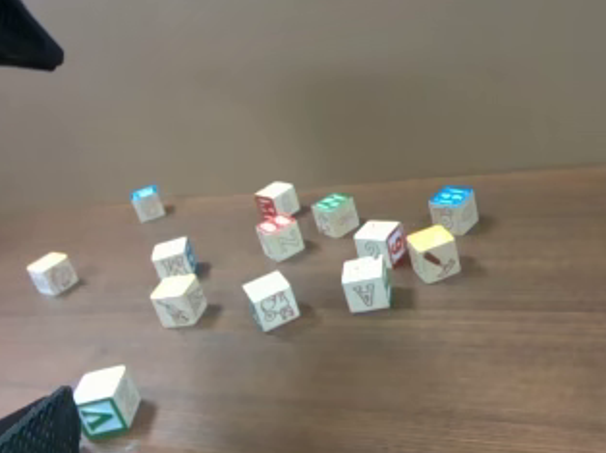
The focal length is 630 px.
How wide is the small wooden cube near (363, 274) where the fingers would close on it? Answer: 35 mm or so.
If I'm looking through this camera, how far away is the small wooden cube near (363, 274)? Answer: It's about 451 mm away.
